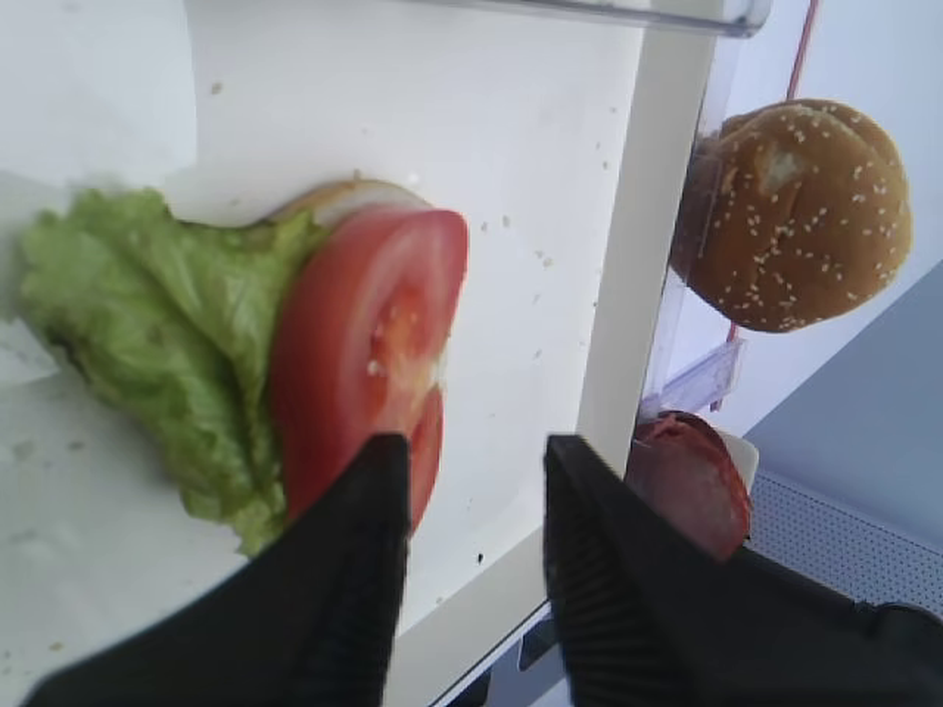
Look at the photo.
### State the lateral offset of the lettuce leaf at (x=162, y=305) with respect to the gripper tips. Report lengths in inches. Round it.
It's 2in left.

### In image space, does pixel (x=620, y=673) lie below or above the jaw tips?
In the image, pixel (x=620, y=673) is below the jaw tips.

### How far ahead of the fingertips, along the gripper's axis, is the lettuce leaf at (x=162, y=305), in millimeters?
27mm in the pointing direction.

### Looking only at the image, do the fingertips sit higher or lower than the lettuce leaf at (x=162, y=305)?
In the image, the fingertips appear lower than the lettuce leaf at (x=162, y=305).

